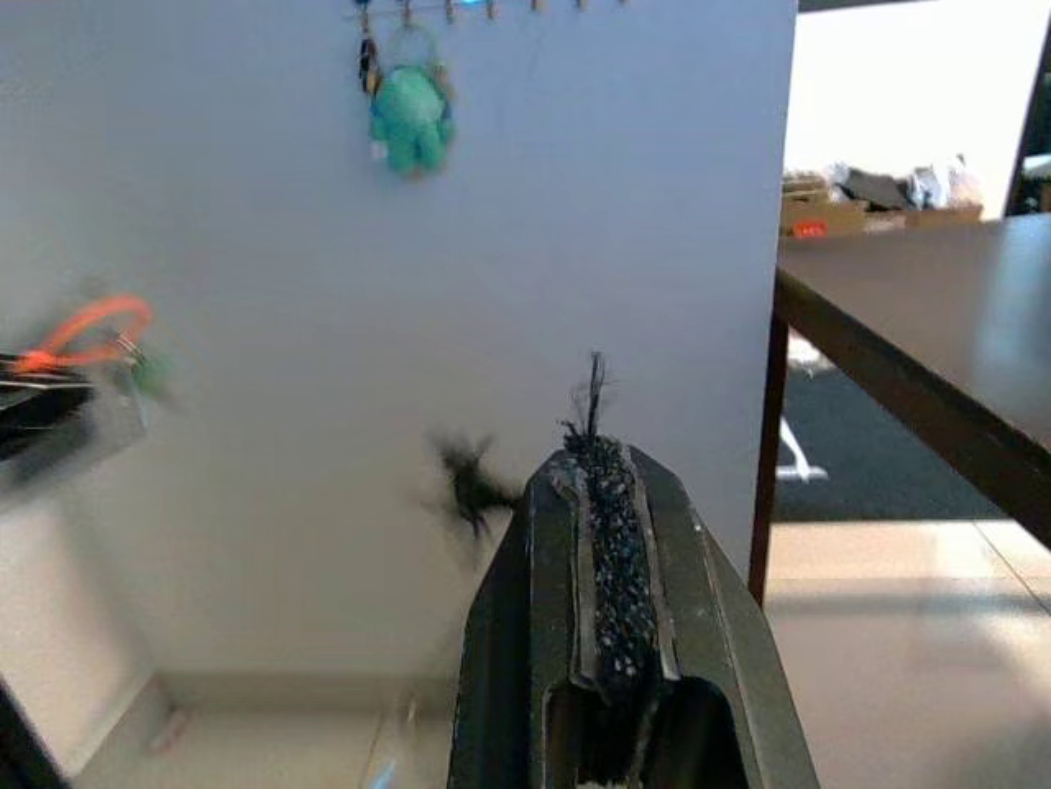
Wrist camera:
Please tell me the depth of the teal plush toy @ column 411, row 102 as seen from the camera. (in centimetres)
62.5 cm.
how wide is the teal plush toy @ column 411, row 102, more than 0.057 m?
Yes.
